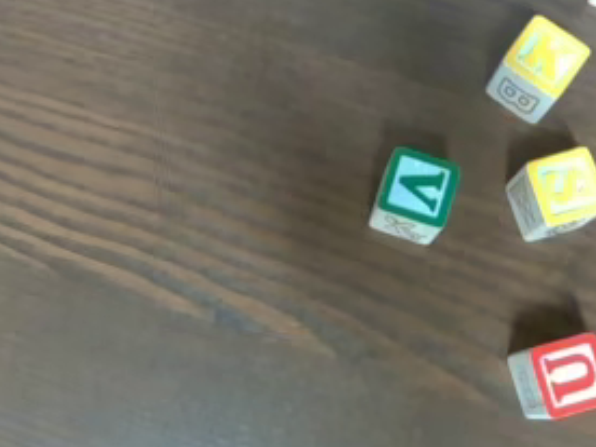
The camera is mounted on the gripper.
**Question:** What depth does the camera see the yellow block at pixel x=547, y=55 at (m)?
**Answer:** ~0.311 m.

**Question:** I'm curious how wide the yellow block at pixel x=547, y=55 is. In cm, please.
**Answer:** ~2.9 cm.

